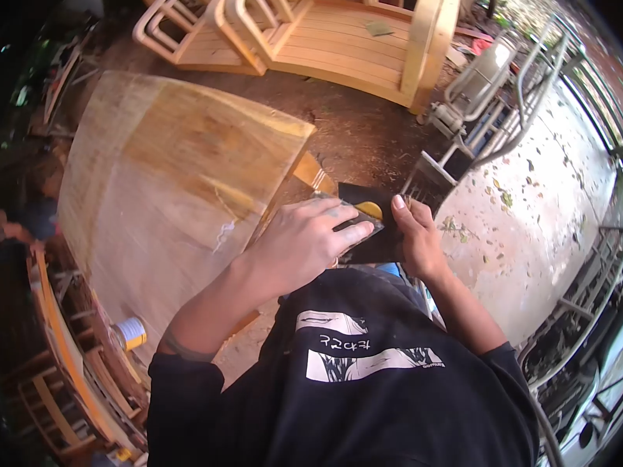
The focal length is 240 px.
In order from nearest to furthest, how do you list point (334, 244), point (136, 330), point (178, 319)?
point (334, 244) < point (178, 319) < point (136, 330)

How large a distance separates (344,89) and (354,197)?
1.159 metres

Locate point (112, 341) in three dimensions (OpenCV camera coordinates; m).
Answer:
(-0.640, 0.343, 0.514)

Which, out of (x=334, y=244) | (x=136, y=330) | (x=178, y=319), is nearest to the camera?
(x=334, y=244)

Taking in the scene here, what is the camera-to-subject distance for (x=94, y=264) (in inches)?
27.50

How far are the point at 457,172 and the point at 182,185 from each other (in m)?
1.388

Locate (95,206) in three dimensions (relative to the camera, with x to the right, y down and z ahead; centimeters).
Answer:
(-89.7, -12.5, 69.1)

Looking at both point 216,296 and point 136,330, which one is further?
point 136,330

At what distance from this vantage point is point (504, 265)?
786 millimetres

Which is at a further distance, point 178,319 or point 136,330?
point 136,330

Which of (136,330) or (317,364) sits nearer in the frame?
(317,364)

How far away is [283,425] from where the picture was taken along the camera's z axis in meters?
0.154

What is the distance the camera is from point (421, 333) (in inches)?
11.66

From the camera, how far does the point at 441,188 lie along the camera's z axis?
3.272 ft

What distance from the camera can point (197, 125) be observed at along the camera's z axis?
22.38 inches

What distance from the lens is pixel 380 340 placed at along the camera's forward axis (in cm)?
28.2

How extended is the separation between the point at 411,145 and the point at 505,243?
68.6cm

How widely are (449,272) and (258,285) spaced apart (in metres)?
0.226

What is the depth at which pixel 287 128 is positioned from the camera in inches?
20.18

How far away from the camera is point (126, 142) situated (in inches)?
25.21

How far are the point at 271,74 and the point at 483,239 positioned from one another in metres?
1.478

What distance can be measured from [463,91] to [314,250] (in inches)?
35.12

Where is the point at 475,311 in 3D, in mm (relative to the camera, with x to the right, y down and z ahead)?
(224, 103, 257)
